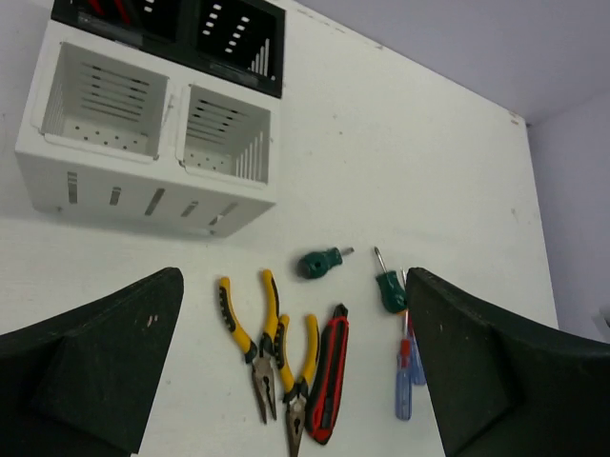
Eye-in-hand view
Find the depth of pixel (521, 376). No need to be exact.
approx. 7 centimetres
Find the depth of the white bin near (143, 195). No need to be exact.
approx. 30 centimetres
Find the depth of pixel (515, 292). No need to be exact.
approx. 68 centimetres
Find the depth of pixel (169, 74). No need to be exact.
approx. 29 centimetres
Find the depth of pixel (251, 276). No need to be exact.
approx. 43 centimetres
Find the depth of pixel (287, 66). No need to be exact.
approx. 53 centimetres
